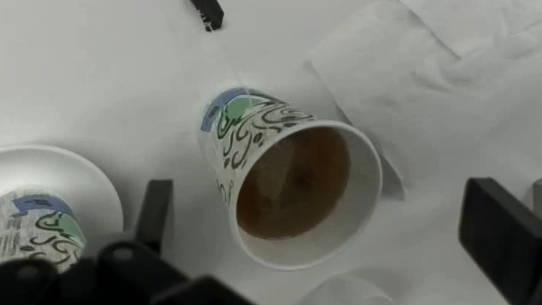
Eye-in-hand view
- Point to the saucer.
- (x=17, y=162)
